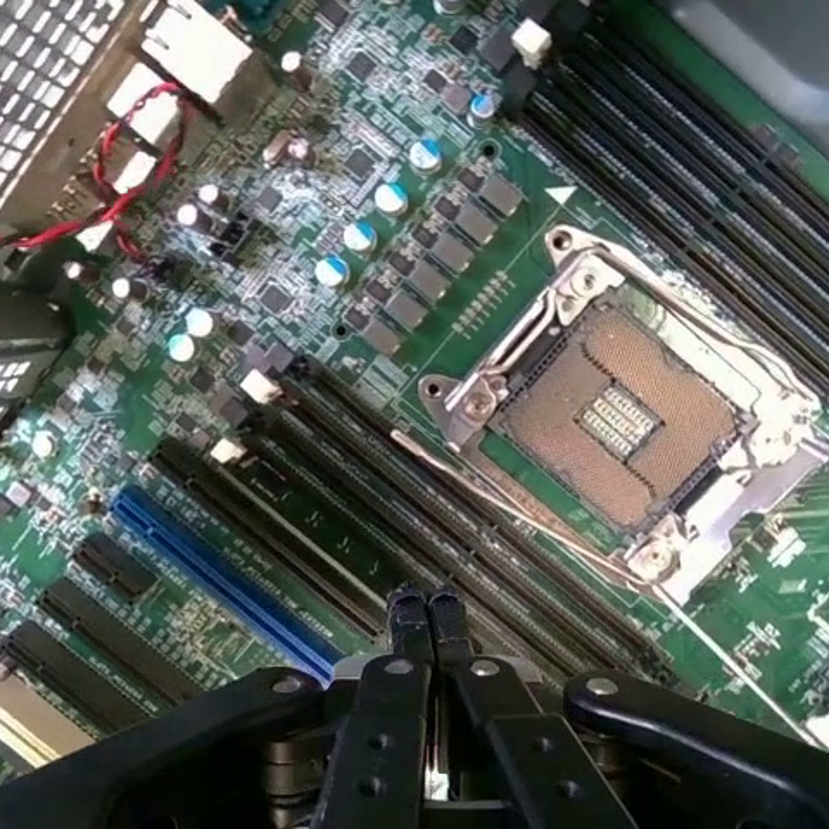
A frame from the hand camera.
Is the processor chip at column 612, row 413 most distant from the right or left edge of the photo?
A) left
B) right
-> A) left
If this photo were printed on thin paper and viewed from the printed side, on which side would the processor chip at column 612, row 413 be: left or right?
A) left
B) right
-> B) right
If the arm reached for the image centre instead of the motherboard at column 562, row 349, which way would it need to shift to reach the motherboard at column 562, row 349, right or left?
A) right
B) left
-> A) right
